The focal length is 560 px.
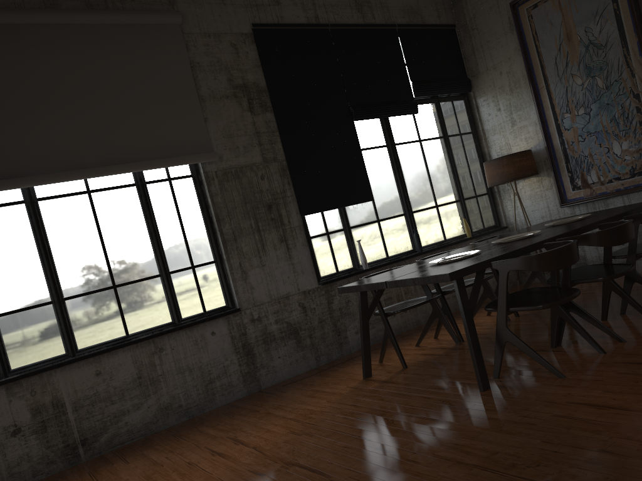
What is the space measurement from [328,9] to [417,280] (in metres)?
4.76

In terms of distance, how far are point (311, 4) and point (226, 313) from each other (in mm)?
4381

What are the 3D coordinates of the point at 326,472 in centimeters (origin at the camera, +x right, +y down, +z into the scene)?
(4, 143, 370)

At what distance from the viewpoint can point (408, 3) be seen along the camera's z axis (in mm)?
8567

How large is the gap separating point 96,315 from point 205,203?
1736mm

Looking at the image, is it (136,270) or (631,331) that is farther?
(136,270)

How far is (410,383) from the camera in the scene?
5.23m

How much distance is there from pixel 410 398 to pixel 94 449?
3.17 metres

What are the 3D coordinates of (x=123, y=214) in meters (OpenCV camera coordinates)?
(-2.14, -0.48, 6.01)

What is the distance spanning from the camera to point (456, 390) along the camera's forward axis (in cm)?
468

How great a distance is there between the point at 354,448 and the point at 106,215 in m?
3.67

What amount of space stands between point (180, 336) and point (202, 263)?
88 centimetres

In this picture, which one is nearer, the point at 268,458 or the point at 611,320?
the point at 268,458

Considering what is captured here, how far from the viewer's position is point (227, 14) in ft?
22.5

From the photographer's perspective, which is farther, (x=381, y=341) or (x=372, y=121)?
(x=372, y=121)

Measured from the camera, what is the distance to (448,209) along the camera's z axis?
8656 millimetres

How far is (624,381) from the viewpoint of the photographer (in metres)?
3.93

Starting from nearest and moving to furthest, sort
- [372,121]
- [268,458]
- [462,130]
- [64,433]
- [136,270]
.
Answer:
[268,458] < [64,433] < [136,270] < [372,121] < [462,130]

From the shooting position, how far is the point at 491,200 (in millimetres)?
9179

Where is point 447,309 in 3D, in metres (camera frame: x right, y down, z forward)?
(1.46, 0.59, 6.41)

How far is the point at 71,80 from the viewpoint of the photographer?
5761 millimetres

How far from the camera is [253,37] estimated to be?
7.03 m

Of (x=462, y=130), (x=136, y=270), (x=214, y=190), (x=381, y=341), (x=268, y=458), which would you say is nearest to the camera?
(x=268, y=458)
